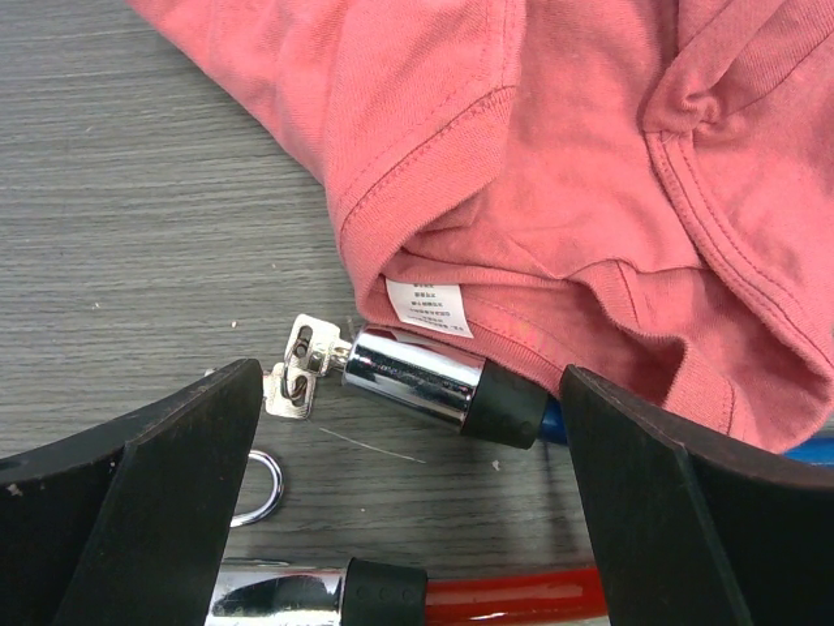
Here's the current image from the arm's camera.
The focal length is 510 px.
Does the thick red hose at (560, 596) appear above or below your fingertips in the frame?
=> below
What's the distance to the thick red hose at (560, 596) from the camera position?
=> roughly 137 millimeters
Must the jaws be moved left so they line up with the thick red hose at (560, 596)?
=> no
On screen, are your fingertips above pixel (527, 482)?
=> yes
